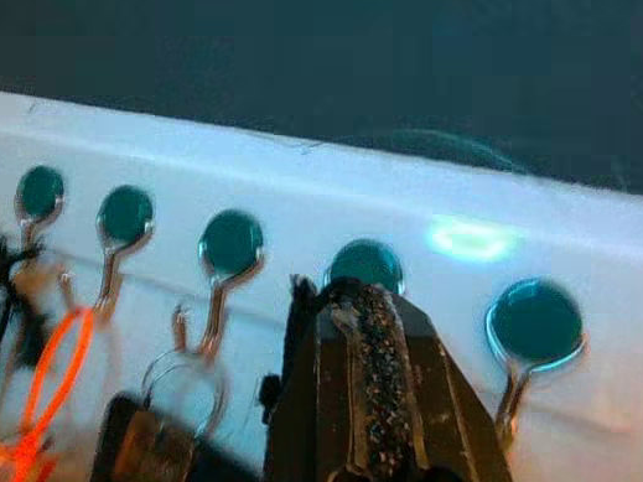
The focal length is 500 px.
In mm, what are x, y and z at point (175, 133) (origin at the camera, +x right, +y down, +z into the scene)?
(-48, -35, 164)

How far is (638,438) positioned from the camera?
107 mm

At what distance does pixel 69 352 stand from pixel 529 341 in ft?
0.454

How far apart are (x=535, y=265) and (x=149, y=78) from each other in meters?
0.139

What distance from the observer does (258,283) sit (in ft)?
0.466

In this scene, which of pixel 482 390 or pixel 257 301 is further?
pixel 257 301

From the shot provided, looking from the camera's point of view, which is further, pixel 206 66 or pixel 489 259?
pixel 206 66

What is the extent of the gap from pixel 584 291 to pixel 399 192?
0.163 ft

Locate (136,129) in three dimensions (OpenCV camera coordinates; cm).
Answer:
(-6.3, -3.8, 17.0)

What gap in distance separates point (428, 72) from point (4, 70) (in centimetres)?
17.4

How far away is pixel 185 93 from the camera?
0.548 feet

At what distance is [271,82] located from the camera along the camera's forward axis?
156 mm

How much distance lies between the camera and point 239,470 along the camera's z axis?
0.131 metres

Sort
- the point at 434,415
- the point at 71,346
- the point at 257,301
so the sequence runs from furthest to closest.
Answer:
the point at 71,346
the point at 257,301
the point at 434,415

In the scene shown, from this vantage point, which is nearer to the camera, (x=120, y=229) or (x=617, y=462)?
(x=617, y=462)

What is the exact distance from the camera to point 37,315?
169mm

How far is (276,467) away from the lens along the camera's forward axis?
69 mm

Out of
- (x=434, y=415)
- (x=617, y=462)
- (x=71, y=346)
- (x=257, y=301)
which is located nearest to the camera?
(x=434, y=415)

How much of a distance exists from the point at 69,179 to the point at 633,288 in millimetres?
173

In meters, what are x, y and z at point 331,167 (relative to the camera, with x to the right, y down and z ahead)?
(0.003, -0.021, 0.142)

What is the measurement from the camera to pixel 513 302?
11.8 cm

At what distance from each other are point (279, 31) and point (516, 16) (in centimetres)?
6.9

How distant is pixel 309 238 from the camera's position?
0.139m
